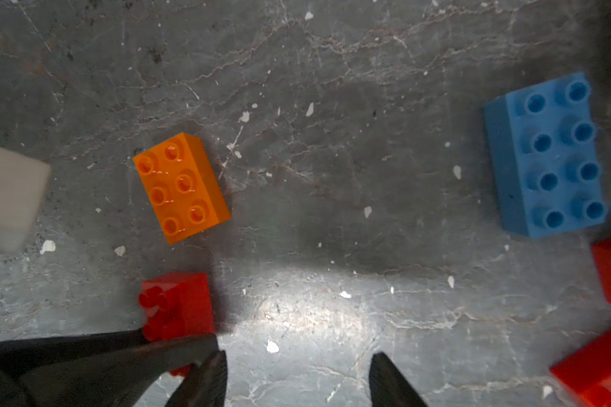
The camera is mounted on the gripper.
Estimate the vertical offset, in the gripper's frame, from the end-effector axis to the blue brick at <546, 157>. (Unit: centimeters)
It's 5.6 cm up in the gripper's frame.
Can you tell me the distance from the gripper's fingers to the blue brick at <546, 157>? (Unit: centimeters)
I'd put it at 13.5 cm.
